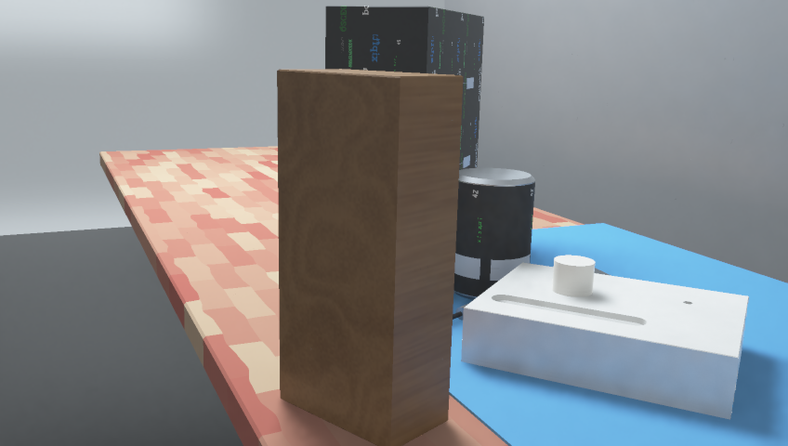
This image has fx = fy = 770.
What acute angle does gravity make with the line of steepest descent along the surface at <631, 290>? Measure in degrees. 90 deg.
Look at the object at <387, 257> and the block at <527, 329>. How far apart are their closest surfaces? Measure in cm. 7.5 centimetres.
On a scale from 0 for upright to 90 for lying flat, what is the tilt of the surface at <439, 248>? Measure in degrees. 0 deg.
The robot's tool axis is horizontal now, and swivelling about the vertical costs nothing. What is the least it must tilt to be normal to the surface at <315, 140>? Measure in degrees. 0 deg.
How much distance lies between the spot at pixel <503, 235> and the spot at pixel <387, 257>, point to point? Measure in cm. 27.6 centimetres.
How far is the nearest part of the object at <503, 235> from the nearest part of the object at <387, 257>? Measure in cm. 19.1 centimetres.
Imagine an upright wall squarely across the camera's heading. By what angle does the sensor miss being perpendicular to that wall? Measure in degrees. 77 deg.
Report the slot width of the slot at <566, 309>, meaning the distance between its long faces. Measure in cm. 1.9 centimetres.
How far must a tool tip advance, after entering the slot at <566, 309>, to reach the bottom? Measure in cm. 0.4 centimetres.
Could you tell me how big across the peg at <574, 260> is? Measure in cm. 3.0 centimetres.
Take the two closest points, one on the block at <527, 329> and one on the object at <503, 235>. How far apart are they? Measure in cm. 1.4 centimetres.
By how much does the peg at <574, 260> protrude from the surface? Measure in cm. 2.4 centimetres.
